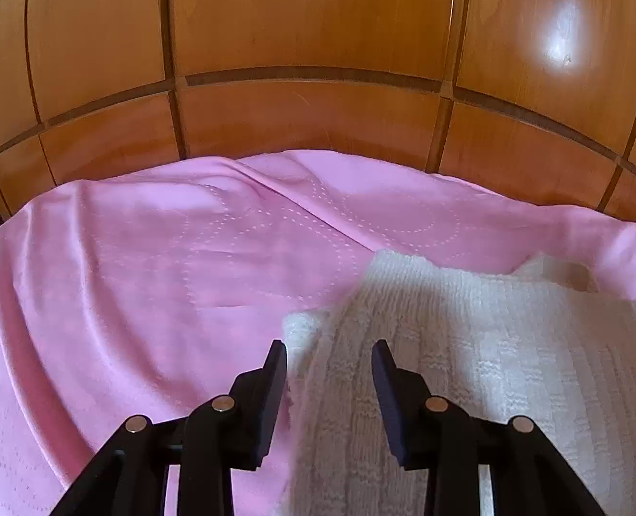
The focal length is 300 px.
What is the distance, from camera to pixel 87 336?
188 mm

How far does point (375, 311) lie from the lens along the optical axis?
0.195 meters

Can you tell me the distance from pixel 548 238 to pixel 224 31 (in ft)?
1.695

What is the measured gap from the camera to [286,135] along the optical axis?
0.414 metres

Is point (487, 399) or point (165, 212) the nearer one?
point (487, 399)

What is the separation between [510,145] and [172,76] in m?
0.523

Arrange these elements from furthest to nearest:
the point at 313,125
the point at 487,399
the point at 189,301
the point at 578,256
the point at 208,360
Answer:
the point at 313,125, the point at 578,256, the point at 189,301, the point at 208,360, the point at 487,399

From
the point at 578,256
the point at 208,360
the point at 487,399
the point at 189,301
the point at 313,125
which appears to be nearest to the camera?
the point at 487,399

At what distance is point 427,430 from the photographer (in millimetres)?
68

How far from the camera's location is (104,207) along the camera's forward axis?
0.328 m

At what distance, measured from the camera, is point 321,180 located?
1.174ft

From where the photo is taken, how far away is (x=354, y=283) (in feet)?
0.793

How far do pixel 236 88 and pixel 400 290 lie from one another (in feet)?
1.176

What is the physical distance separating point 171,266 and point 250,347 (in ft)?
0.382

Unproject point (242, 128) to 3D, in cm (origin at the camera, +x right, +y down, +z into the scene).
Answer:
(-11.5, -19.7, 40.9)

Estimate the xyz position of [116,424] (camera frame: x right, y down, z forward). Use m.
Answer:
(-0.138, 0.109, 0.142)

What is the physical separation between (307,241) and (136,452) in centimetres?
23.6

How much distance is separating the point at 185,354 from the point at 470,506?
7.75 inches

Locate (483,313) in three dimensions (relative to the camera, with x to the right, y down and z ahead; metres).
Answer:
(0.117, 0.038, 0.183)

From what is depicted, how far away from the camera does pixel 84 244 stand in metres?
0.266

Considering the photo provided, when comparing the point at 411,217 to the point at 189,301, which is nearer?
the point at 189,301

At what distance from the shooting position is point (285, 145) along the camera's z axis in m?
0.425

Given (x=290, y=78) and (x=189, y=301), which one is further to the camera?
(x=290, y=78)
